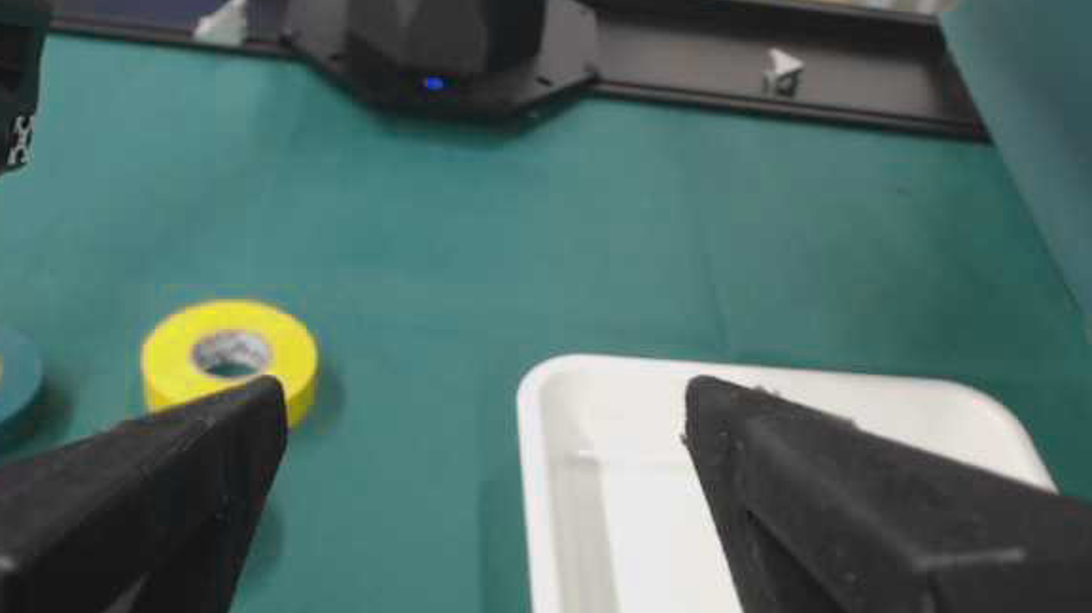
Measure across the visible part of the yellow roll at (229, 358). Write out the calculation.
Actual size ≈ 7.3 cm
Edges: (142, 348), (317, 369)
Apparent size = sqrt((317 - 142)^2 + (369 - 348)^2) = 176 px
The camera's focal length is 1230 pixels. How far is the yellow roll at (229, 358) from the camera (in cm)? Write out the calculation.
Depth = focal length * actual size / apparent size = 1230 * 7.3 / 176 = 51.0 cm
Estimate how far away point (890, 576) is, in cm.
9.2
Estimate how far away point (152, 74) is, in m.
0.73
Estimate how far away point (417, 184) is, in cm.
67.7
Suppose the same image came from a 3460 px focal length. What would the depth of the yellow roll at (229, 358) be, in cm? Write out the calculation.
Depth = focal length * actual size / apparent size = 3460 * 7.3 / 176 = 143.5 cm
